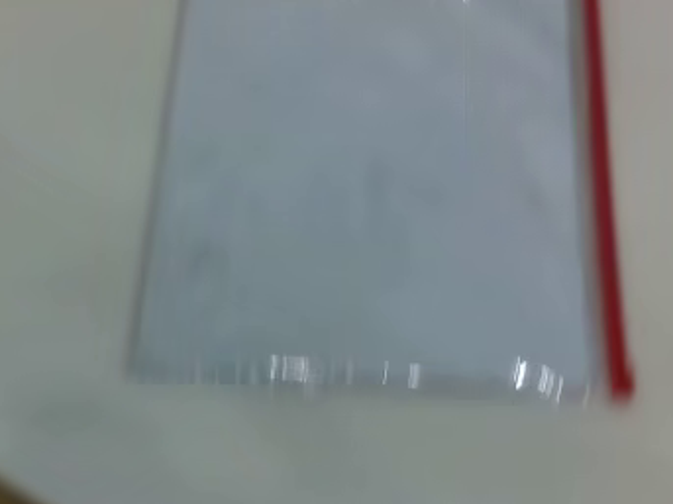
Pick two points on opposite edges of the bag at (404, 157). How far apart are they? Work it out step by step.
True span ≈ 22.9 cm
Opposite edges: (154, 178), (604, 141)
Span in the image = sqrt((604 - 154)^2 + (178 - 141)^2) = 452 px
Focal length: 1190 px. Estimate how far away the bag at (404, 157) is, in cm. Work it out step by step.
Distance from the camera = focal length * true span / span in the image = 1190 * 22.9 / 452 = 60.3 cm
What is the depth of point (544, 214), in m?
0.59
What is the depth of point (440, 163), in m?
0.61
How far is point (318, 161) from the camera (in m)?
0.62
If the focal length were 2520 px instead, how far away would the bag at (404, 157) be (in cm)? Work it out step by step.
Distance from the camera = focal length * true span / span in the image = 2520 * 22.9 / 452 = 127.7 cm
